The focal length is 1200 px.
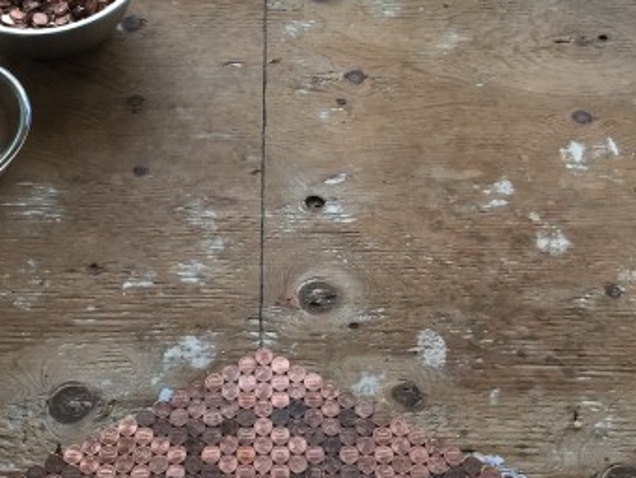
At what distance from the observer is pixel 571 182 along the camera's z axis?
137cm

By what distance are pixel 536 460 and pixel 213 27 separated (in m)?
0.68

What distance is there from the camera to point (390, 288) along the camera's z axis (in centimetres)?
128

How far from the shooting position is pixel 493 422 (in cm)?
119

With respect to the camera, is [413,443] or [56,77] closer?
[413,443]

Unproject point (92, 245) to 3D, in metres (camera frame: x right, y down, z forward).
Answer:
(-0.25, 0.01, 1.31)

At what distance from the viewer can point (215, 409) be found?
119 cm

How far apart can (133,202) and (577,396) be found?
522 millimetres

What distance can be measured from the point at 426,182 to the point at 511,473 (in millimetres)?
358

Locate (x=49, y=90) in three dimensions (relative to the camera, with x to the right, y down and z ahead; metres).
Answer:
(-0.33, -0.18, 1.45)

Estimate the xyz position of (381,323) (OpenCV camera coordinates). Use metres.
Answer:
(0.07, 0.09, 1.26)

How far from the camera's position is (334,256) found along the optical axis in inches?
51.4

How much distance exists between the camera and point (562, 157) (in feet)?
4.57

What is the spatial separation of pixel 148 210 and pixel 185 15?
12.5 inches

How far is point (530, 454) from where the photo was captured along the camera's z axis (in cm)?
118

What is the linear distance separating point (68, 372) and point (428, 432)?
0.36 meters

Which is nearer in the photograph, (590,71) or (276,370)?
(276,370)

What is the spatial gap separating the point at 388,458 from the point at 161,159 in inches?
17.6

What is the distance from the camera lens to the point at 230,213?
134 cm

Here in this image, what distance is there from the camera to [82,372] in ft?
3.99
